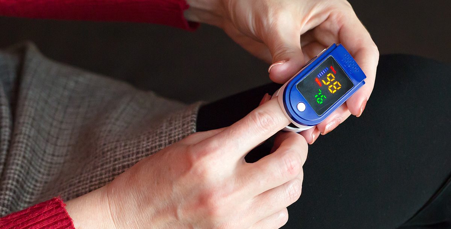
Measured across, the blue plastic housing comes to 3 cm.
The longest visible dimension of the blue pulse oximeter at (319, 88) is 6 cm.
End to end, the blue plastic housing spans about 5 cm.
Width-wise, the blue pulse oximeter at (319, 88) comes in at 3 cm.
The blue plastic housing appears at a camera distance of 38 cm.
